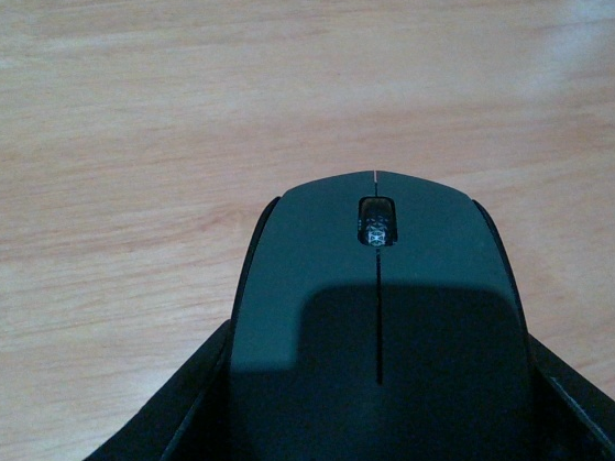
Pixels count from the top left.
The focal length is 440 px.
[request] Along the viewing direction, how far away is pixel (555, 191) (centimetres)? Tell me briefly.
[reply] Around 13.2 cm.
[request] distance camera pixel (552, 391)
Give it in centimetres. Tell me briefly.
[reply] Somewhere near 7.6 cm.
[request] Please tell me the depth of pixel (613, 111) as seen from the camera. Give it in centimetres. Tell me briefly.
[reply] 15.0 cm, roughly.
[request] Is pixel (380, 166) nearer than 6.4 cm to the camera or not? (yes/no)
[reply] no
[request] Please tell me the depth of pixel (606, 269) as seen from the camera. Give it in centimetres. Tell me briefly.
[reply] Roughly 11.9 cm from the viewpoint.
[request] depth of pixel (113, 185)
Give it in centimetres. Tell me briefly.
[reply] The camera is 13.4 cm from pixel (113, 185).
[request] If I'm looking through this camera, how far away is pixel (370, 405) (centimetres)? Tell me briefly.
[reply] Close to 7.1 cm.
